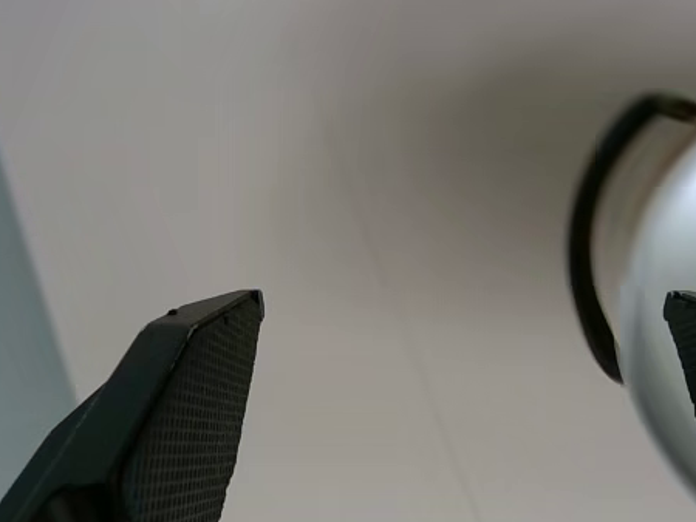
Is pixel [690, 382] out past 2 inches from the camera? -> yes
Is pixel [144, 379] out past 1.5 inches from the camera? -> yes
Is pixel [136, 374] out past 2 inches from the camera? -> yes
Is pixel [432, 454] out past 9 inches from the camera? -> yes
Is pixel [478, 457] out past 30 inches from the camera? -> no
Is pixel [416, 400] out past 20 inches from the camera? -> no
